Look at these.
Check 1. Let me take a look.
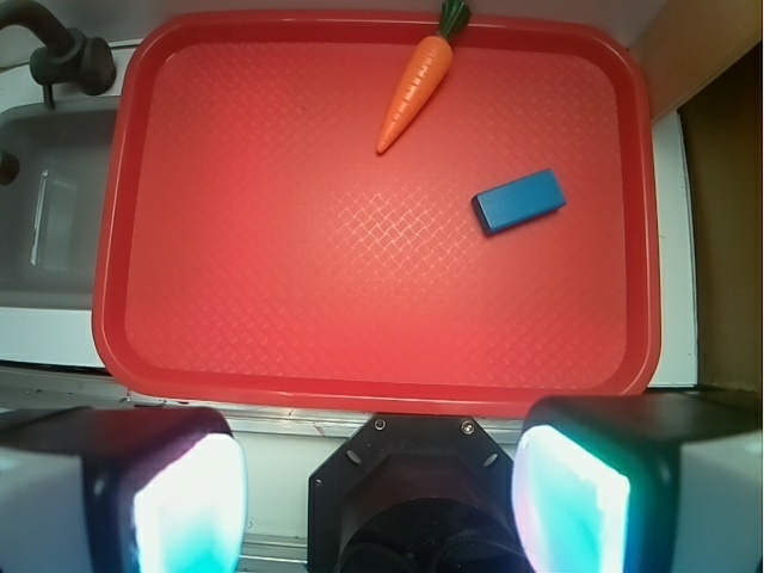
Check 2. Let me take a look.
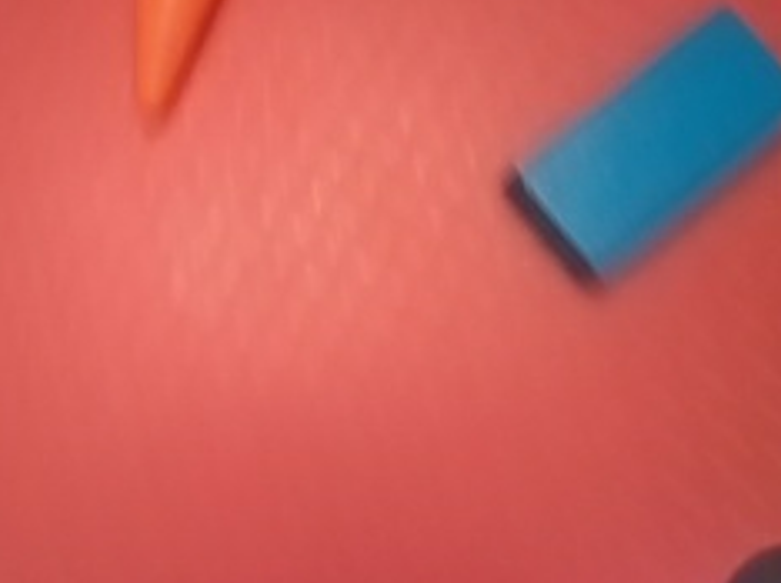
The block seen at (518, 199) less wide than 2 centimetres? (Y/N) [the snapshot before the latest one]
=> N
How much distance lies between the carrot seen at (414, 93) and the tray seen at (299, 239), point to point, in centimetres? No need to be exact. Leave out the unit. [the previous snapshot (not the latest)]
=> 15
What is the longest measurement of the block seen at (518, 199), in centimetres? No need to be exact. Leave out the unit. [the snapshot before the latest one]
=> 7
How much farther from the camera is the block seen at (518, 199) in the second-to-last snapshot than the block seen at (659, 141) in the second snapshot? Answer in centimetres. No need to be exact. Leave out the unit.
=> 6
